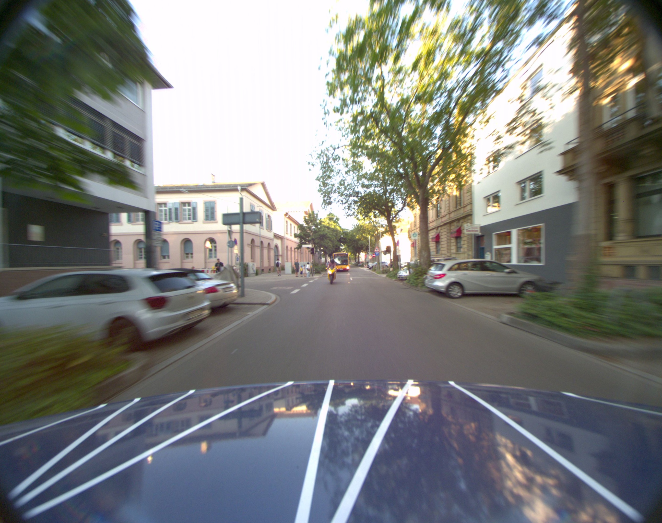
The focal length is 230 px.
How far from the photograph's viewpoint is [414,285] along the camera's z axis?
1247 centimetres

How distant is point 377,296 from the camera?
419 inches

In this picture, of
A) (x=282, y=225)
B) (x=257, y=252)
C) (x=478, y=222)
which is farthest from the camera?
(x=282, y=225)

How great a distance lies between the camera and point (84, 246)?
10.7m

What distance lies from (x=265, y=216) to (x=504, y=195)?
77.3 feet

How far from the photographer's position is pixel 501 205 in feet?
50.3

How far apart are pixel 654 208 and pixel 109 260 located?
23.1 m

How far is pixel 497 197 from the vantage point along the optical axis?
1670 cm

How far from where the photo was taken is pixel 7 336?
12.8 feet

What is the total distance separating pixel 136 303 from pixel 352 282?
1403 cm

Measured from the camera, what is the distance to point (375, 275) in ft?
87.5

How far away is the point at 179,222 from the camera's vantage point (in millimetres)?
22940

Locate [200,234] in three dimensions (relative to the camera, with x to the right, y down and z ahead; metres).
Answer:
(-13.45, -3.06, 23.66)

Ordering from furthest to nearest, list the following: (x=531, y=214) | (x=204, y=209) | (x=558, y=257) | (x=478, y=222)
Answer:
(x=204, y=209) > (x=478, y=222) > (x=531, y=214) > (x=558, y=257)

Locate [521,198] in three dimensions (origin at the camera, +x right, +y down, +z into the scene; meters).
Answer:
(11.29, -3.95, 13.90)

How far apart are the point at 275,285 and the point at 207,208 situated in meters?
13.0

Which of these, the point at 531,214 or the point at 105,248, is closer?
the point at 105,248

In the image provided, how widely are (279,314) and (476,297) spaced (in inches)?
327

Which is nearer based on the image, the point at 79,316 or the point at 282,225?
the point at 79,316

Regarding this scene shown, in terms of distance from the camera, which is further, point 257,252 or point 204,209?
point 257,252

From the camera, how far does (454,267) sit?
9245 mm

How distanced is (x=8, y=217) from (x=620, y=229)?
877 inches

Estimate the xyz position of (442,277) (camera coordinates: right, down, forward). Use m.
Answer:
(4.39, 0.54, 9.23)
